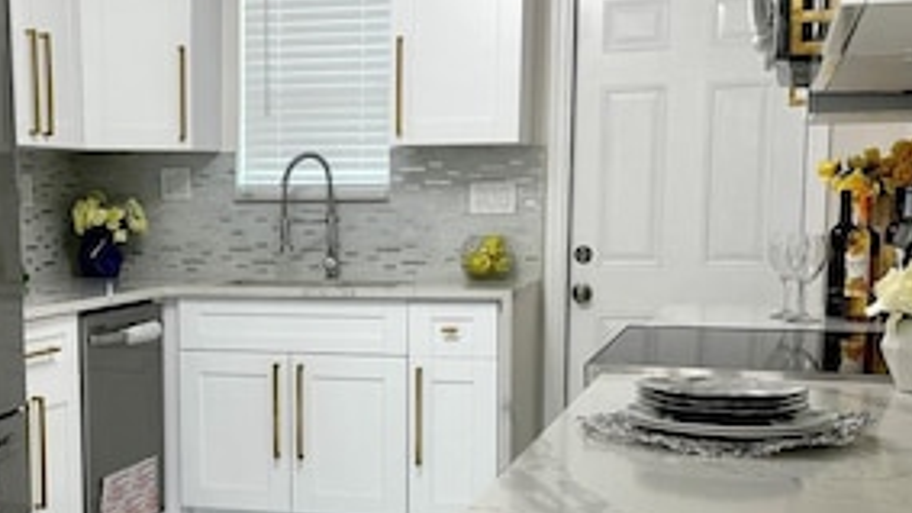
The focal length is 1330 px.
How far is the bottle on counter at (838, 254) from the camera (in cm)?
390.0
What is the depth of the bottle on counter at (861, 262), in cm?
366.8
